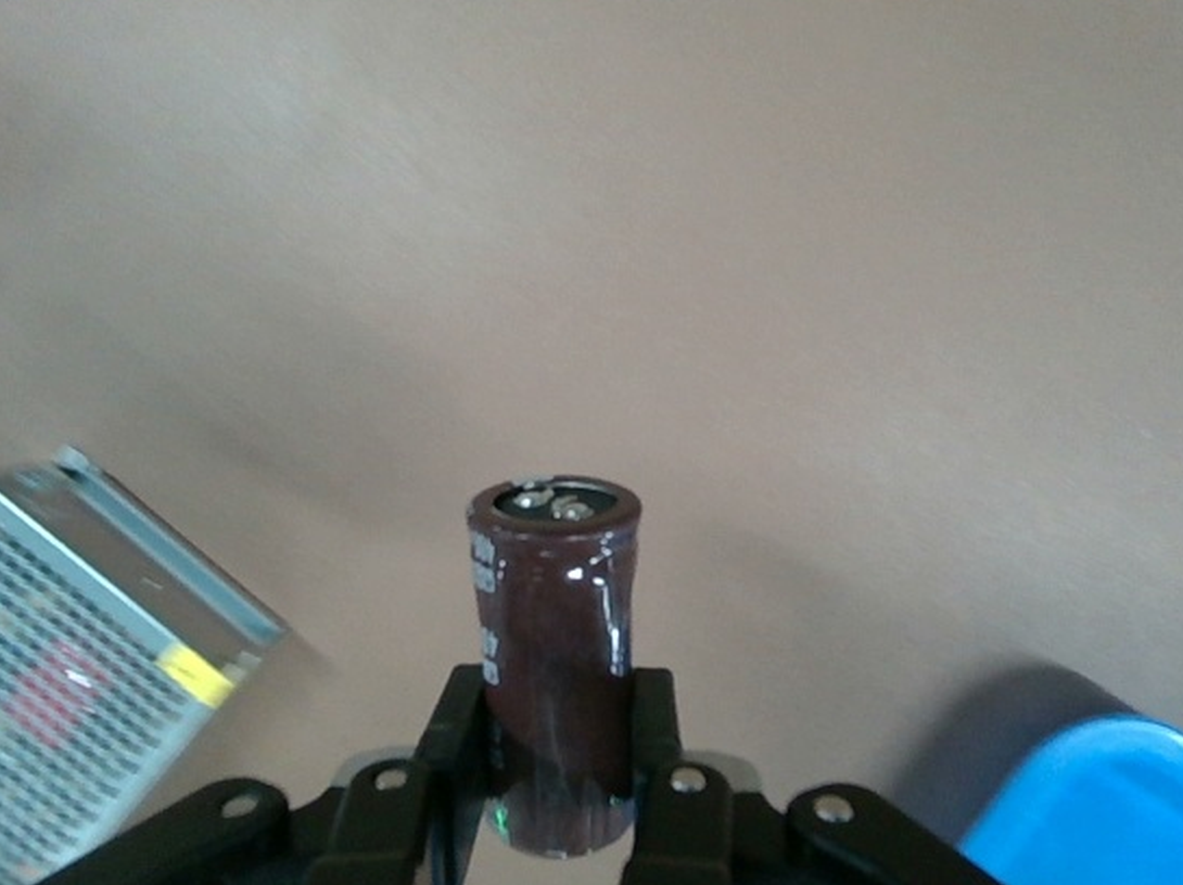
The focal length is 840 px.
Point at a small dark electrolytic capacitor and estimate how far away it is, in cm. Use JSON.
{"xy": [550, 539], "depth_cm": 13.3}
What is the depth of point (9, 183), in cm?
28.1
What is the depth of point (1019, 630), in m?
0.286
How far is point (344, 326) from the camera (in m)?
0.282
